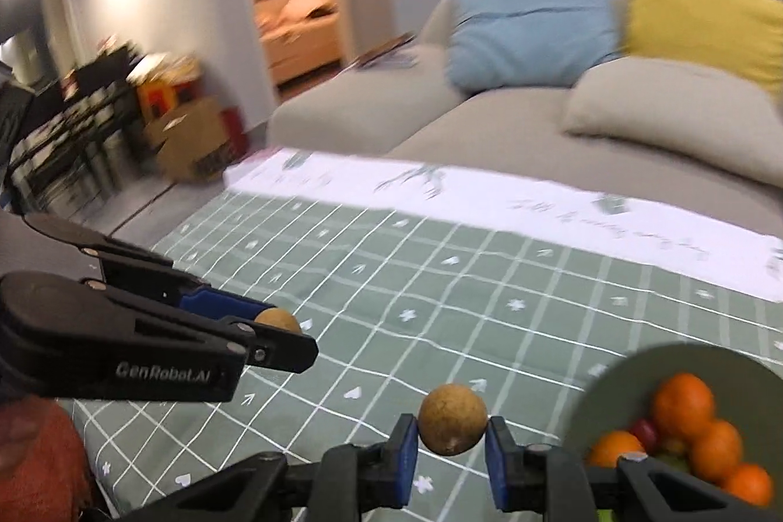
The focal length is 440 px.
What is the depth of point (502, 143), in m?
0.72
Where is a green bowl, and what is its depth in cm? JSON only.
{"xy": [781, 434], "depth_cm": 24.2}
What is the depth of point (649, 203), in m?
0.56
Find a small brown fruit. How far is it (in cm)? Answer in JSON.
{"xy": [454, 415], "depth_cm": 13.8}
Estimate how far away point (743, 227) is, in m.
0.51
